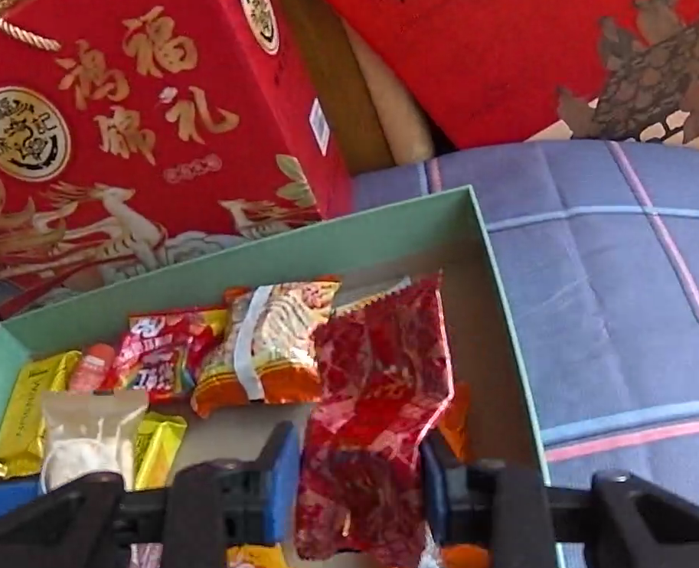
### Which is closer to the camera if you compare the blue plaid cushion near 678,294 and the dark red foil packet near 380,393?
the dark red foil packet

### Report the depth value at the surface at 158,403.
approximately 13.2 inches

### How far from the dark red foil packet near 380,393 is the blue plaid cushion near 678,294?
approximately 9.5 inches

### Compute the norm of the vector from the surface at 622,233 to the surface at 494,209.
approximately 3.6 inches

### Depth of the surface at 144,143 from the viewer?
approximately 12.4 inches

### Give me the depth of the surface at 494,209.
approximately 15.2 inches

